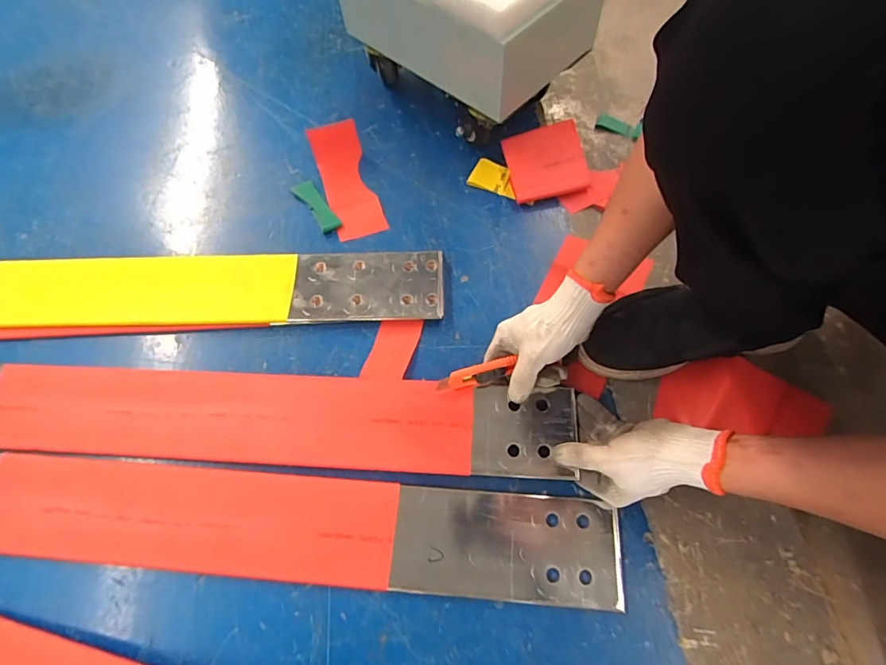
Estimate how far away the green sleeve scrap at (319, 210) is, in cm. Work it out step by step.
Endpoints: (299, 183), (335, 231)
Physical size: about 8.6 cm
Apparent size = sqrt((335 - 299)^2 + (231 - 183)^2) = 60 px
Focal length: about 450 px
Depth = focal length * physical size / apparent size = 450 * 8.6 / 60 = 64.5 cm
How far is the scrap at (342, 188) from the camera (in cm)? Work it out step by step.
Endpoints: (329, 124), (365, 236)
Physical size: about 17.1 cm
Apparent size = sqrt((365 - 329)^2 + (236 - 124)^2) = 118 px
Depth = focal length * physical size / apparent size = 450 * 17.1 / 118 = 65.2 cm
